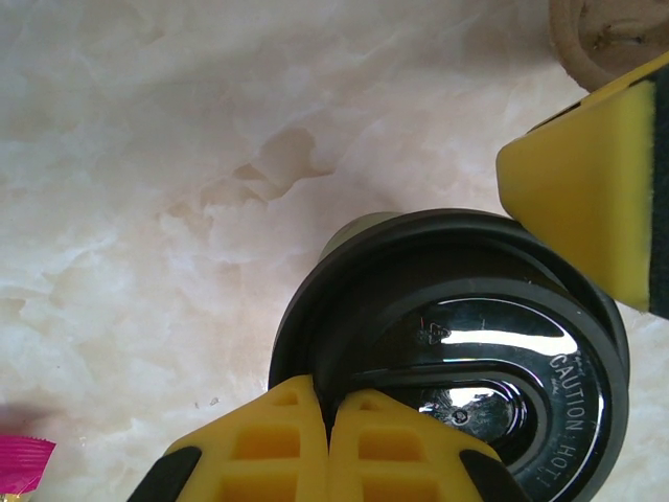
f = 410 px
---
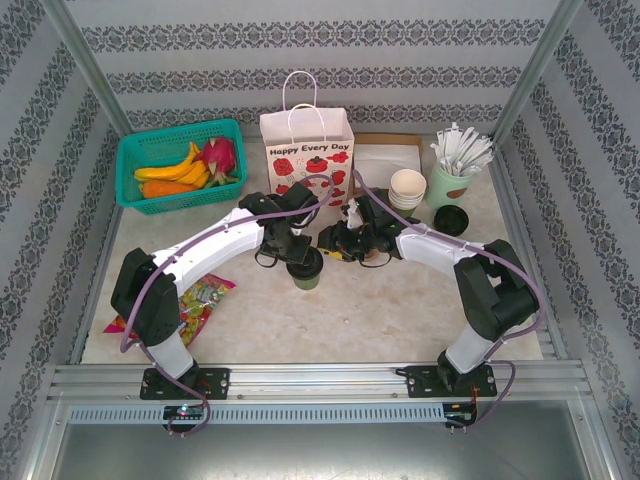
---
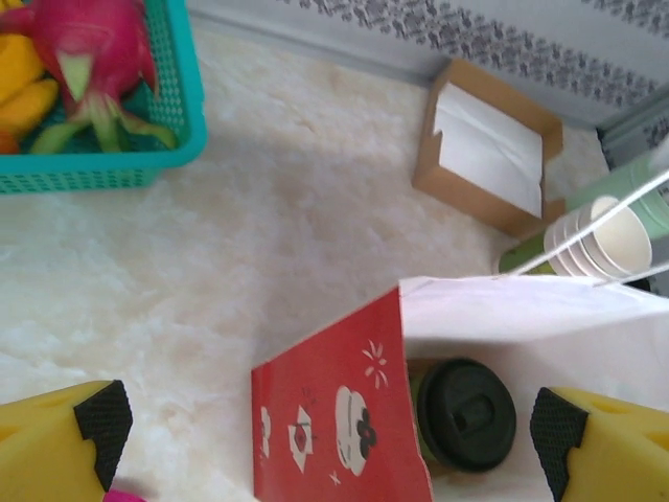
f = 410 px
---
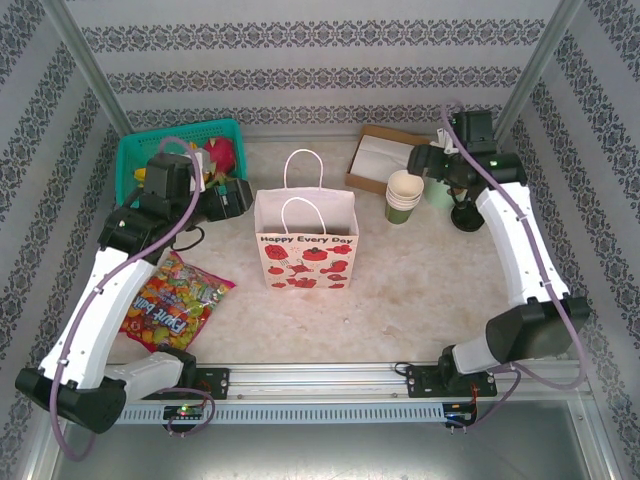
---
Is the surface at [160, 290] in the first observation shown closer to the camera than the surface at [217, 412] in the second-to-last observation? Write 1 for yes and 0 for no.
1
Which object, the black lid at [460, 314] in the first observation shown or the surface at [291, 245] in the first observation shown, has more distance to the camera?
The surface at [291, 245] in the first observation shown.
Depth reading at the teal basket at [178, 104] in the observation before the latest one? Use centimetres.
Approximately 35.6 cm.
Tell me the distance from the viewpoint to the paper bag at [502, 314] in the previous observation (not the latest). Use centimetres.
Approximately 26.8 cm.
